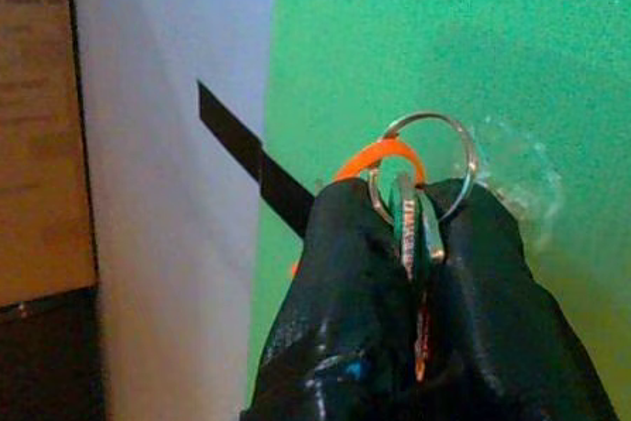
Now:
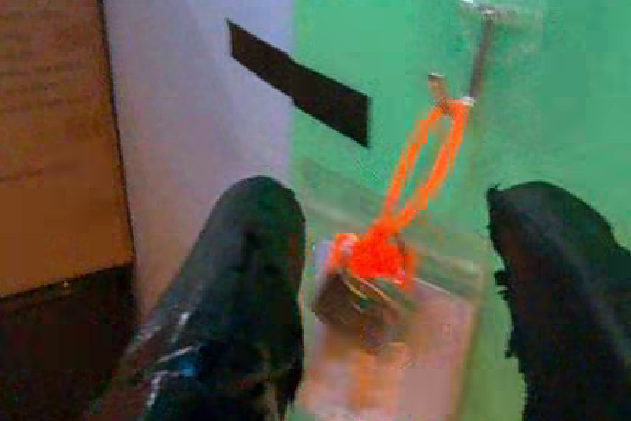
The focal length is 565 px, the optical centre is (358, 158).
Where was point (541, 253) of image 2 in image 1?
on the gripper
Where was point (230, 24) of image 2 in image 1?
[201, 86]
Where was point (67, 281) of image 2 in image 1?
[25, 302]
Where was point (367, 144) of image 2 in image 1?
hidden
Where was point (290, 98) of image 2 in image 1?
[257, 184]
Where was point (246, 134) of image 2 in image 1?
[212, 202]
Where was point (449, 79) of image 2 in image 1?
hidden
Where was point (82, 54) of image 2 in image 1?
[52, 70]
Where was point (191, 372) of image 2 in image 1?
on the gripper
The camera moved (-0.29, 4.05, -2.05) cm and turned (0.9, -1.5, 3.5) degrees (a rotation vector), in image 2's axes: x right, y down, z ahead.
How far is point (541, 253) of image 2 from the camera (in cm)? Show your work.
Match in image 1: it moves with the camera, so can't triangulate
Depth ≈ 8.1 cm
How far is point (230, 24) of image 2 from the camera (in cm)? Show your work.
Match in image 1: (201, 86)
Lens distortion: small
Without the rotation = (201, 86) rotated by (-0.9, 1.5, -3.5) degrees = (213, 105)
Shift in y = 105 − 24 = 81 px
Pixels from centre = 105 − 158 = -53 px
Depth = (focal length × move down − pixels from centre × move ahead) / shift = (565 × 4.05 − (-53) × (-2.05)) / 81 = (2288.25 − 108.65) / 81 = 2179.6 / 81 = 26.9 cm
